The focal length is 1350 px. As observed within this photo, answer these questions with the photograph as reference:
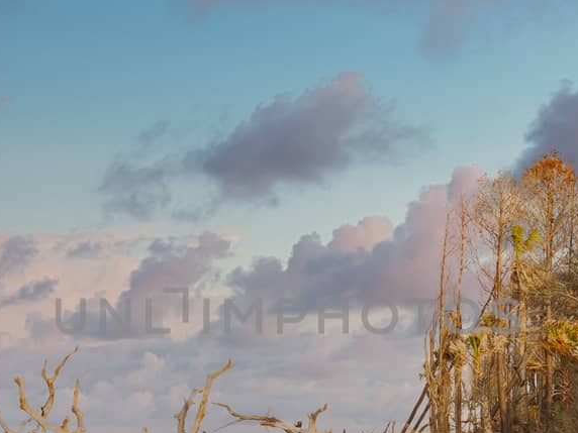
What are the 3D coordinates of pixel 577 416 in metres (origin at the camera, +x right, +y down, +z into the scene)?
(6.38, 4.43, 29.57)

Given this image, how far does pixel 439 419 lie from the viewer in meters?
50.6

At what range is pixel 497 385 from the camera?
4325cm

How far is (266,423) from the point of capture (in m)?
23.0

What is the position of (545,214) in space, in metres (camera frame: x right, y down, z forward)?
(8.73, -0.05, 46.06)

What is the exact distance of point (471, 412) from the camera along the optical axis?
44764mm

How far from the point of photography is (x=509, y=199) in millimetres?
45745

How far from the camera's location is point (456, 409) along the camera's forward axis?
47.7 m

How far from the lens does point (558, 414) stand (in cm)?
3217

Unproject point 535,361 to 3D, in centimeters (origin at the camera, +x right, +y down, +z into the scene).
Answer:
(733, 434, 3991)

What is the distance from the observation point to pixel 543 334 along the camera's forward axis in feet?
128

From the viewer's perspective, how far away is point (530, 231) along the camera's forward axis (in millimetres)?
45952
